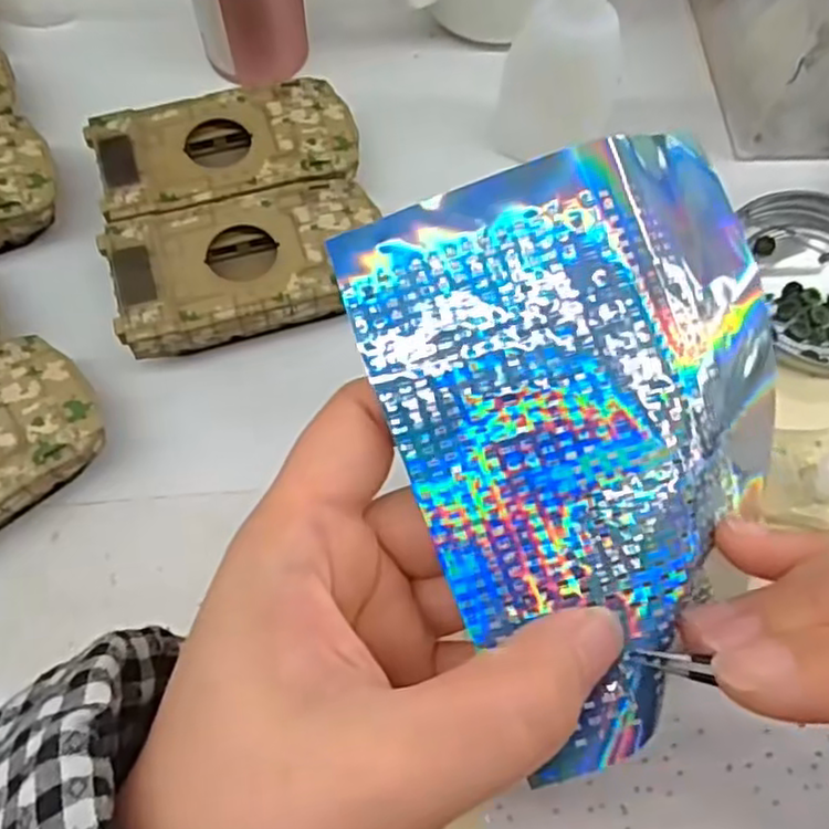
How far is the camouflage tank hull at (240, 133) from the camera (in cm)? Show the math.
Edge pixels: (98, 170), (354, 121)
Actual size: about 10.2 cm
Size in pixels = sqrt((354 - 98)^2 + (170 - 121)^2) = 261 px
Focal length: about 750 px
Depth = focal length * actual size / size in pixels = 750 * 10.2 / 261 = 29.3 cm
